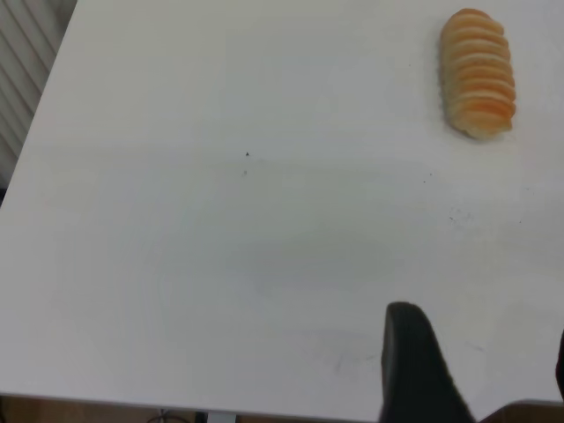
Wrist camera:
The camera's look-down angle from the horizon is 62 degrees.
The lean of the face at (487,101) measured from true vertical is 76 degrees.
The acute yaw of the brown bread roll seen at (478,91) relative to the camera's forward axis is 6 degrees.
